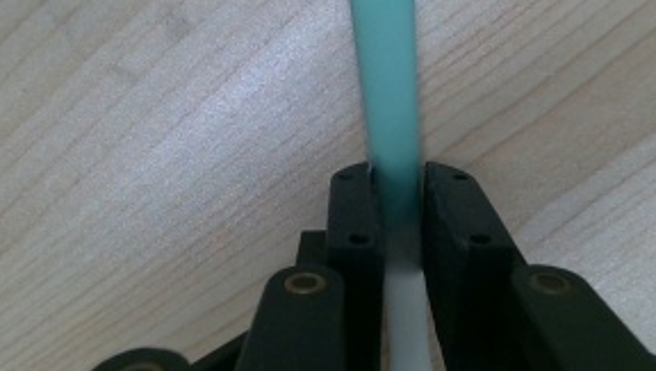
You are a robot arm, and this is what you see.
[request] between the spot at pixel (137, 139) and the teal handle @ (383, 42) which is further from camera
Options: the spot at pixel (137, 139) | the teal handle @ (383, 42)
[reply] the spot at pixel (137, 139)
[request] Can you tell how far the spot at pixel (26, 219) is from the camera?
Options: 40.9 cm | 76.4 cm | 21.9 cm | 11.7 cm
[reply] 11.7 cm
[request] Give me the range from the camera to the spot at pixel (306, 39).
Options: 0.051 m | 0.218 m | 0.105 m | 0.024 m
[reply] 0.105 m
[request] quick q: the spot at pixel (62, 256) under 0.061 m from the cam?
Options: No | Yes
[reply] No
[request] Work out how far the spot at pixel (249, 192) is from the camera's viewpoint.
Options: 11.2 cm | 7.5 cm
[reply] 11.2 cm
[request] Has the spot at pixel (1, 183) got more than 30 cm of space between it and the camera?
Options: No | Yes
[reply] No
